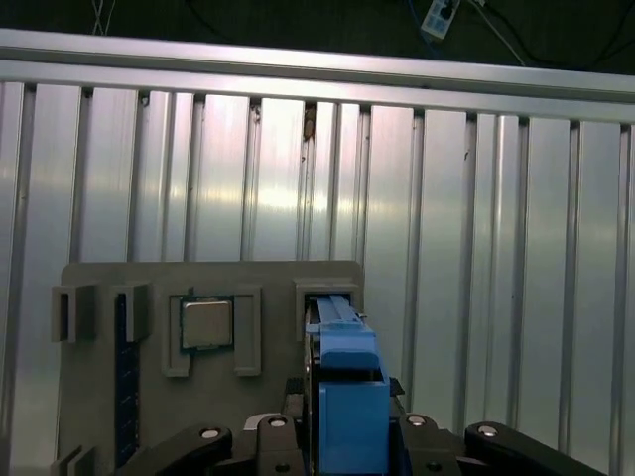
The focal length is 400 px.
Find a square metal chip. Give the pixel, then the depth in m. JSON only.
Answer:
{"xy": [206, 322], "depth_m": 0.262}

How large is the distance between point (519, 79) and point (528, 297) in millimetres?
163

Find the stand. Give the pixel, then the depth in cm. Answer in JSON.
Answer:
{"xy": [99, 396], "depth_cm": 26.6}

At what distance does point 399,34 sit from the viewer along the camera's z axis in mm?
1134

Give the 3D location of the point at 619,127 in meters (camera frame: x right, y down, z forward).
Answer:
(0.231, -0.088, 0.296)

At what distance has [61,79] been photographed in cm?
27.8

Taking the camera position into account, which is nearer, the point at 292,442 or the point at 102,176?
the point at 292,442

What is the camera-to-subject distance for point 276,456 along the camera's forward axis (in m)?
0.093

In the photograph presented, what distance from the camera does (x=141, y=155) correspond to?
28.1cm

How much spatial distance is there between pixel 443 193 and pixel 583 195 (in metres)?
0.109

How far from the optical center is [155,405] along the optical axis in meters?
0.268

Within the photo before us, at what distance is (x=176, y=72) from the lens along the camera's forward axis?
0.283 m

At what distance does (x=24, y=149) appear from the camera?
0.915 feet

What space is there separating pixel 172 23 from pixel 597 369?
4.101 feet

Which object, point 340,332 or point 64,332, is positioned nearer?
point 340,332

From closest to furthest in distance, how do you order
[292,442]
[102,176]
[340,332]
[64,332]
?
1. [292,442]
2. [340,332]
3. [64,332]
4. [102,176]

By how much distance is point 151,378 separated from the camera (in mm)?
268

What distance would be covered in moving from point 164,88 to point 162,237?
0.353 ft

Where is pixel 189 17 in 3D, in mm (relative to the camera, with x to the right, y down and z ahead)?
(-359, -641, 1108)
